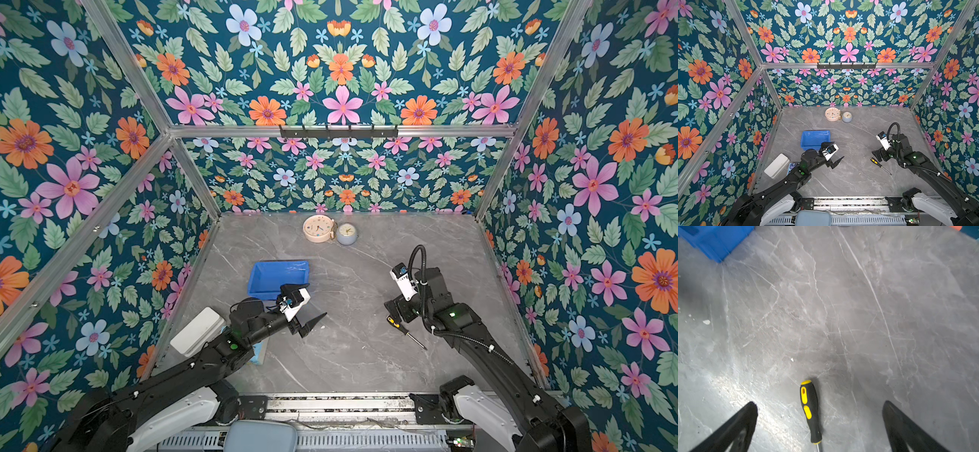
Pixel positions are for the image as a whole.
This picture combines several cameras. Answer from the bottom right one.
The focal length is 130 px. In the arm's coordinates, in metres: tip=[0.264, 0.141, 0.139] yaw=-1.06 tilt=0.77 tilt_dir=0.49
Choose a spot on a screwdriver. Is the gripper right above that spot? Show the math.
Screwdriver: at (809, 408)
Going straight down, the gripper lands at: (815, 391)
Offset right in the picture: about -0.008 m
Offset up in the picture: about -0.021 m
Picture right, in the arm's axes = (cos(yaw), sin(yaw)) = (cos(-1.06), sin(-1.06)) = (0.489, -0.872)
Picture up, in the arm's axes = (-sin(yaw), cos(yaw)) = (0.872, 0.489)
Move = offset right * picture right + offset up * picture up = -0.008 * (0.489, -0.872) + (-0.021) * (0.872, 0.489) = (-0.022, -0.003) m
Goal = tip + move = (0.264, 0.141) + (-0.022, -0.003) = (0.242, 0.138) m
Length of the move = sqrt((-0.022)^2 + (-0.003)^2) = 0.022 m
Lined up (within 0.02 m)? 0.022 >= 0.02, so no
